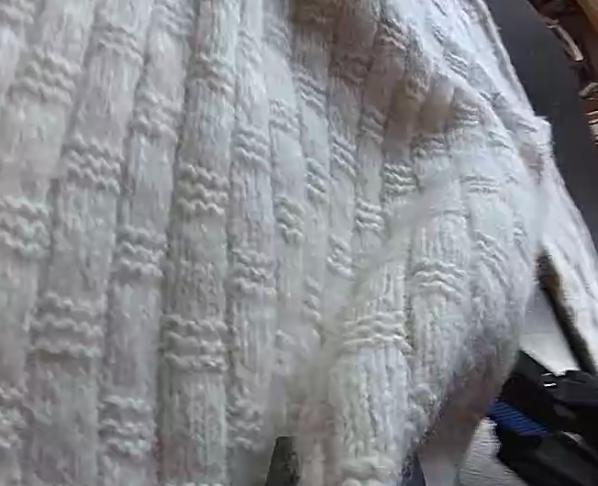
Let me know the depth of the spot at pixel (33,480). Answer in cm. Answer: Roughly 9.6 cm.
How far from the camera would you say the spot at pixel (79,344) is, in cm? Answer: Roughly 11.2 cm.
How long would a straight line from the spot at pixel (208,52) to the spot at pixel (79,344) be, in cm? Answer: Roughly 9.5 cm.
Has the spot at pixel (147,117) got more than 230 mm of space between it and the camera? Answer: No.
